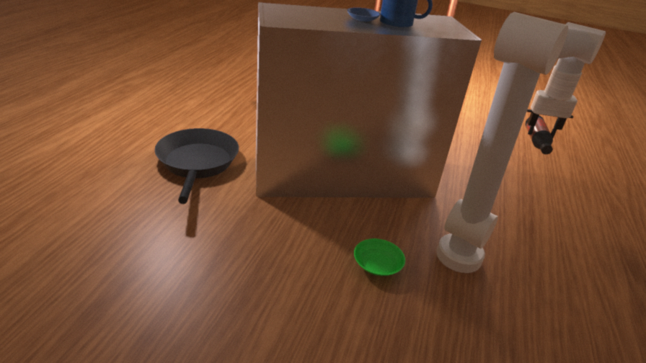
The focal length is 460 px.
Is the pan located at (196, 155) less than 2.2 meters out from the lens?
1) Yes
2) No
1

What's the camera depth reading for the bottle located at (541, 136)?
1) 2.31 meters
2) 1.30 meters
2

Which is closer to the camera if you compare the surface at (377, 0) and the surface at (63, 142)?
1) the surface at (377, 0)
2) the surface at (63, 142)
2

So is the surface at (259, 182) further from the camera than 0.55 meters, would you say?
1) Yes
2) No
1

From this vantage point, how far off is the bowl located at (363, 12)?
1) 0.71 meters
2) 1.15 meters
2

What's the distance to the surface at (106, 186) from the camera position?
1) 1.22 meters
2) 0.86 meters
1

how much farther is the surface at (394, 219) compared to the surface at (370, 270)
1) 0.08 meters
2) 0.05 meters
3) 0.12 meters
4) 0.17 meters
4

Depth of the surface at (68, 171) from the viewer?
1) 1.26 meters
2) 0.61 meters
1

